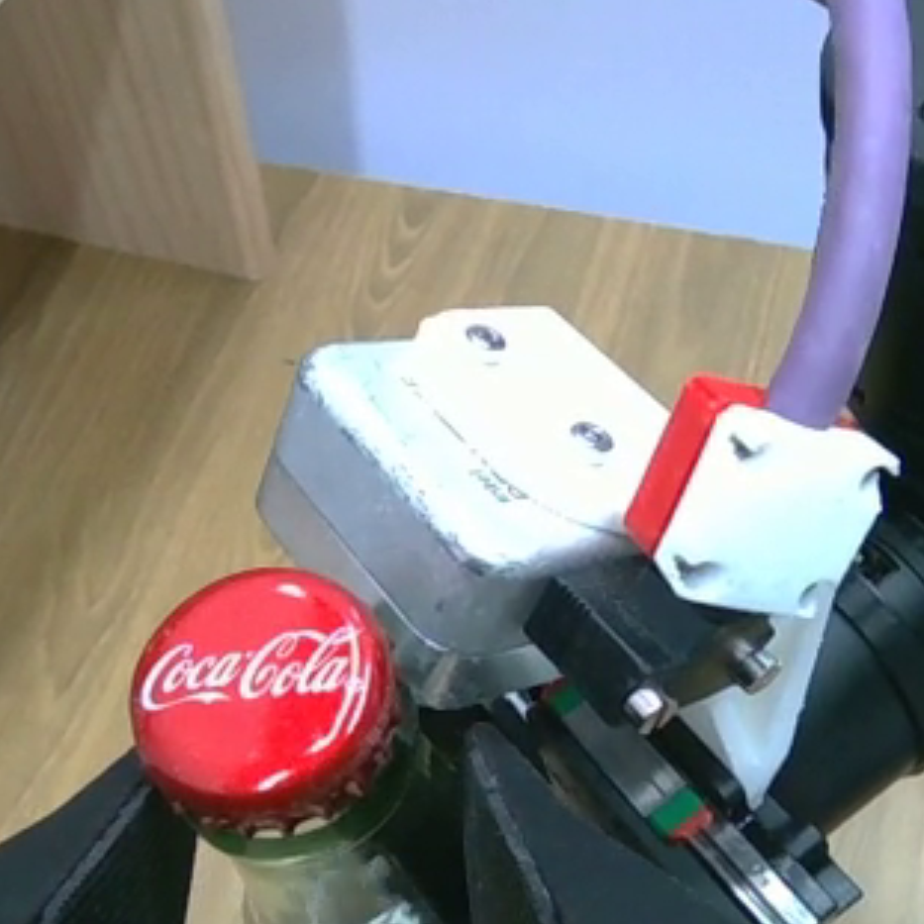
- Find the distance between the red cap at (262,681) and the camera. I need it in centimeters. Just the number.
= 11
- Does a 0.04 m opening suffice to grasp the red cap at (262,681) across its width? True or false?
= True.
